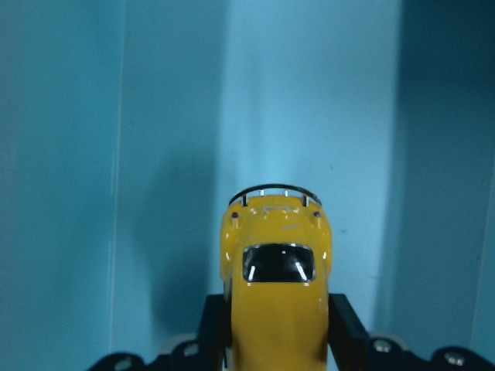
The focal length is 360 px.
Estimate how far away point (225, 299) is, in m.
0.143
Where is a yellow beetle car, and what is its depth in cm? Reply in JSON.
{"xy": [275, 239], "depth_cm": 13.5}
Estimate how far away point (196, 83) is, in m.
0.202
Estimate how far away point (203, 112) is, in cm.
20.4
